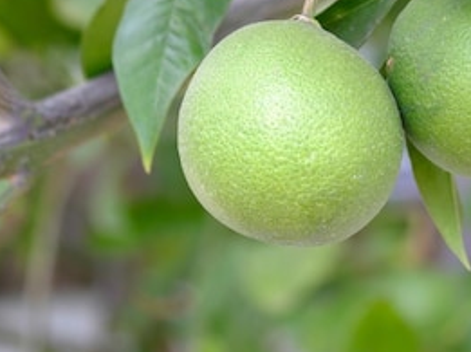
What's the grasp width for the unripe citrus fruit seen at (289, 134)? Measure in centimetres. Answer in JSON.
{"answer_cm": 5.8}
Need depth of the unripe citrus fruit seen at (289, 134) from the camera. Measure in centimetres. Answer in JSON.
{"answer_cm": 51.0}
